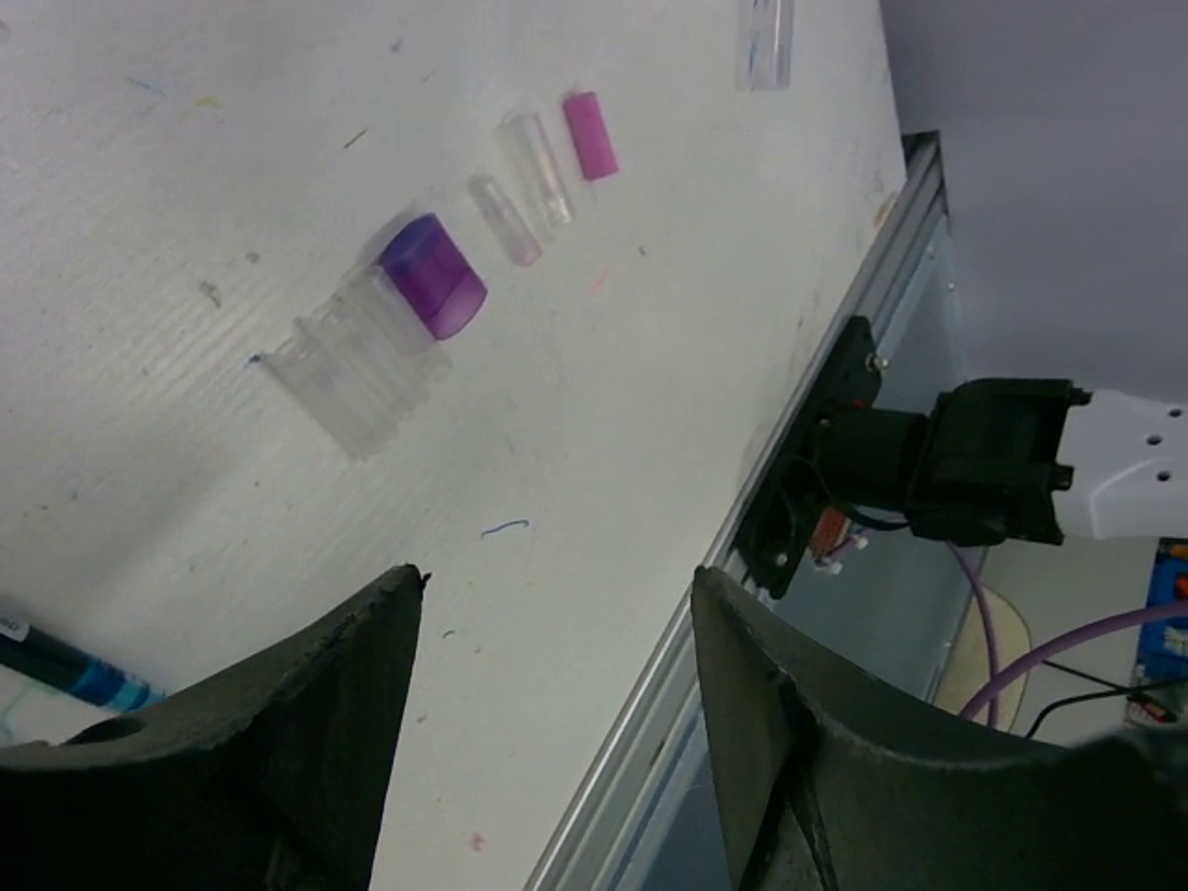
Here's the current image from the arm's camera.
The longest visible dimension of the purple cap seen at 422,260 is 1.3 inches.
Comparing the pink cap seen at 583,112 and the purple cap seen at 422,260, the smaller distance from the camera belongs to the purple cap.
